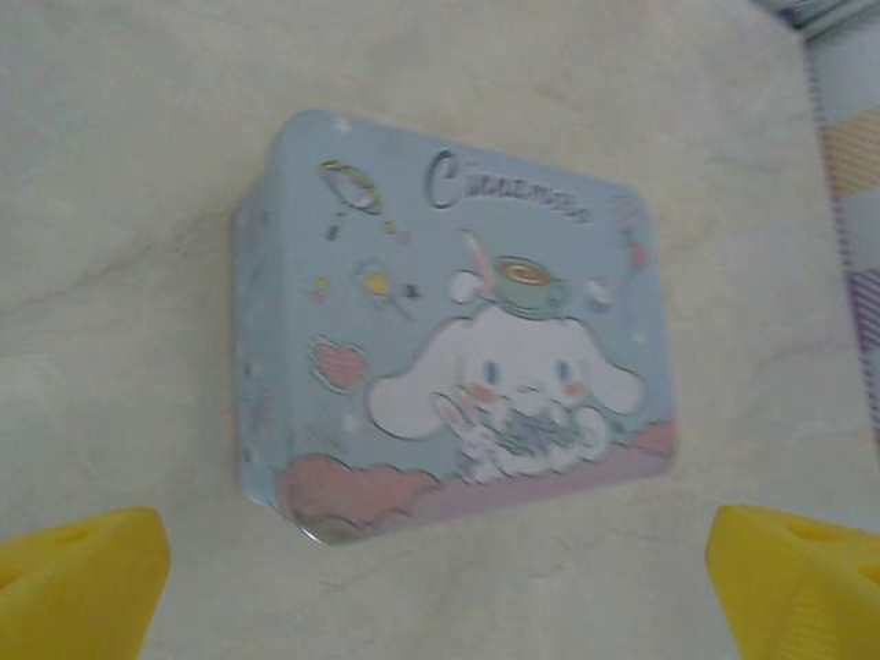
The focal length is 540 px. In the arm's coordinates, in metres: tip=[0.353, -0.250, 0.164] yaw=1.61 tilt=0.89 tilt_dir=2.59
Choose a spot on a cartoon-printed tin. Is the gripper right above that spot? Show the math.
Cartoon-printed tin: pixel (450, 336)
Where the gripper would land: (299, 513)
Offset right in the picture ≈ 0.048 m
Offset up in the picture ≈ 0.054 m
Picture right, in the arm's axes = (cos(yaw), sin(yaw)) = (cos(1.61), sin(1.61)) = (-0.039, 0.999)
Picture up, in the arm's axes = (-sin(yaw), cos(yaw)) = (-0.999, -0.039)
Move = offset right × picture right + offset up × picture up = 0.048 × (-0.039, 0.999) + 0.054 × (-0.999, -0.039) = (-0.056, 0.046) m
New position = tip + move = (0.353, -0.250) + (-0.056, 0.046) = (0.297, -0.204) m
Length of the move = √((-0.056)² + 0.046²) = 0.072 m
Lined up (within 0.02 m)? 0.072 ≥ 0.02, so no
